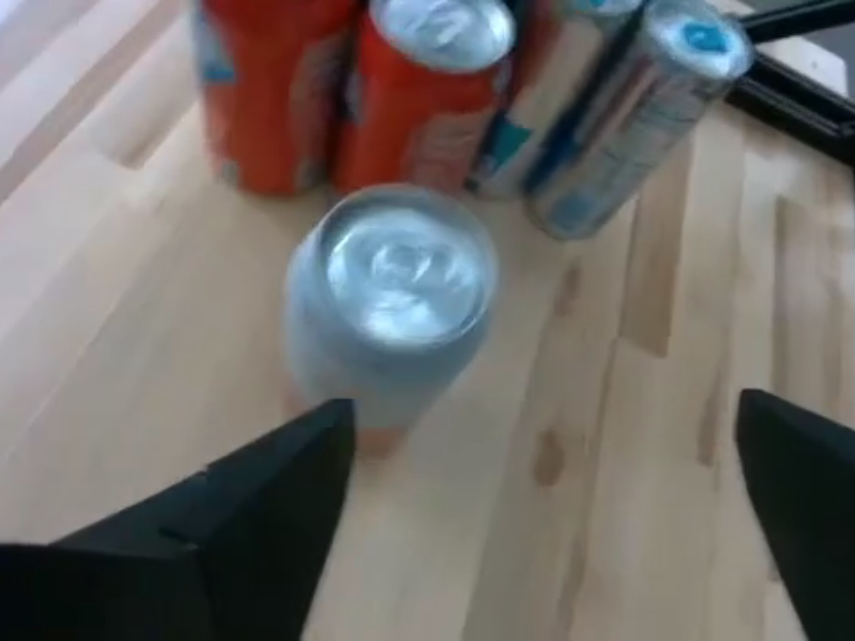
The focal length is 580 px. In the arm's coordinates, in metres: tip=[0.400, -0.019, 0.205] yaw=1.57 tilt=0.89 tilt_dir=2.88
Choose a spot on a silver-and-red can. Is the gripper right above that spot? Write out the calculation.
Silver-and-red can: pixel (390, 298)
Going straight down, the gripper lands at: (381, 548)
Offset right in the picture ≈ -0.021 m
Offset up in the picture ≈ 0.054 m
Picture right, in the arm's axes = (cos(yaw), sin(yaw)) = (cos(1.57), sin(1.57)) = (0.001, 1.000)
Picture up, in the arm's axes = (-sin(yaw), cos(yaw)) = (-1.000, 0.001)
Move = offset right * picture right + offset up * picture up = -0.021 * (0.001, 1.000) + 0.054 * (-1.000, 0.001) = (-0.054, -0.021) m
Goal = tip + move = (0.400, -0.019) + (-0.054, -0.021) = (0.346, -0.040) m
Length of the move = sqrt((-0.054)^2 + (-0.021)^2) = 0.058 m
Lined up (within 0.02 m)? 0.058 >= 0.02, so no
